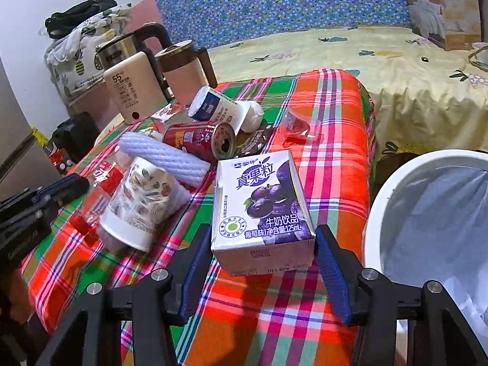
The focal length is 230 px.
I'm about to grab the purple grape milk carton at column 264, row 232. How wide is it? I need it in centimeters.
Best guess: 5.0 cm.
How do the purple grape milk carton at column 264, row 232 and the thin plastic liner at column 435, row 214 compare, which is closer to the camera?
Pretty sure it's the purple grape milk carton.
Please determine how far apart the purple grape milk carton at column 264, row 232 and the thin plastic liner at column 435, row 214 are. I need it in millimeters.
About 231 mm.
